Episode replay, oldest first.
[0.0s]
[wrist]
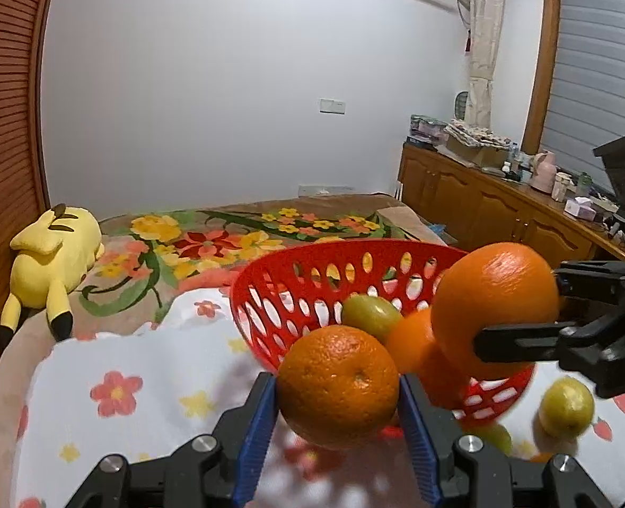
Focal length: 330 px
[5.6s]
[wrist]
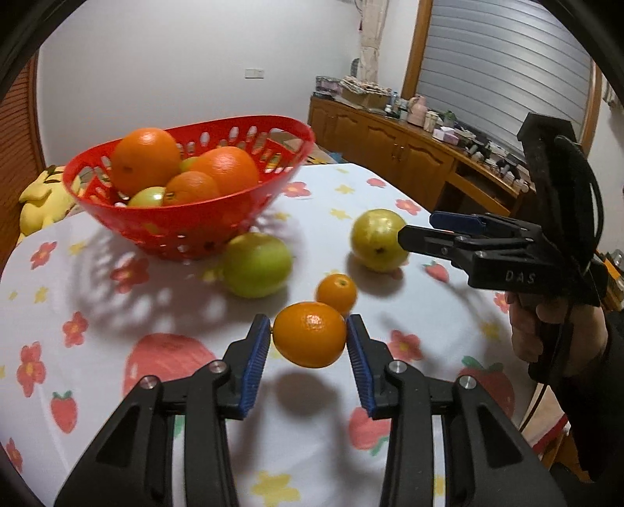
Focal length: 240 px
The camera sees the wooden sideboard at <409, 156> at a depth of 1.3 m.
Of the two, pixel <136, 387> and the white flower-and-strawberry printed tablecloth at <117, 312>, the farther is the white flower-and-strawberry printed tablecloth at <117, 312>.
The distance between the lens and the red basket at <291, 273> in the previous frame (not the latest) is 0.3 m.
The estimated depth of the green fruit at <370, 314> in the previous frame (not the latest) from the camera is 0.3 m.
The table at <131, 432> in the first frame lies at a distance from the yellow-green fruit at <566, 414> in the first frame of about 0.4 m.
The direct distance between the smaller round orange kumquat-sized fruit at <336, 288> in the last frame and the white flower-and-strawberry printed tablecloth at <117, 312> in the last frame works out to 0.2 m.
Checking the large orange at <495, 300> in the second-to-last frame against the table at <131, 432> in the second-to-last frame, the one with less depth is the large orange.
